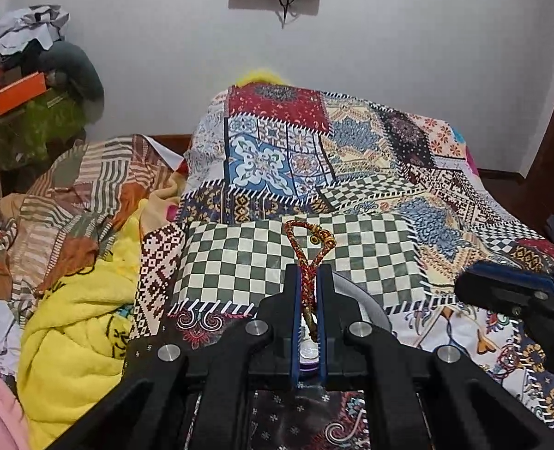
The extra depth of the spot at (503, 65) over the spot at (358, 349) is 104.5 centimeters.
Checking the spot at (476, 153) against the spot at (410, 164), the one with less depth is the spot at (410, 164).
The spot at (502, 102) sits 129.3 centimeters from the camera.
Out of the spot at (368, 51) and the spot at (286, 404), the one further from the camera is the spot at (368, 51).
